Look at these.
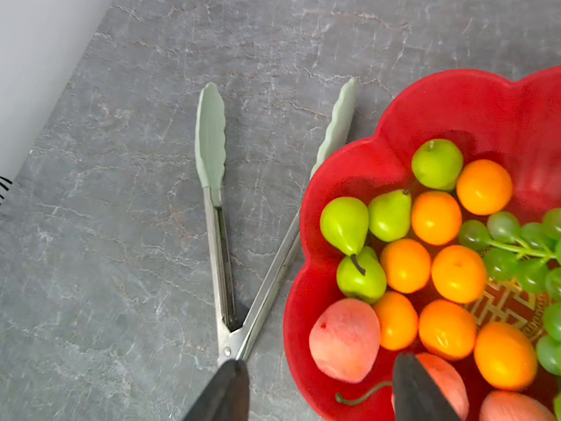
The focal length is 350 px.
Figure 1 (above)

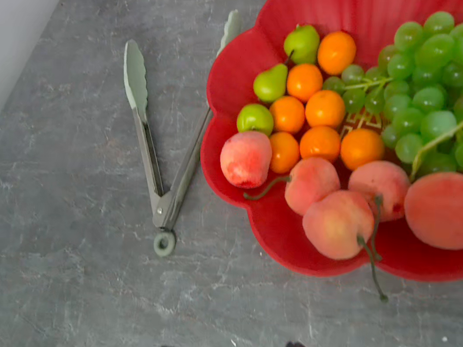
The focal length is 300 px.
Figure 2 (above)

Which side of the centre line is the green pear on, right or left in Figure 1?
right

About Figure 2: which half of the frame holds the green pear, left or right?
right

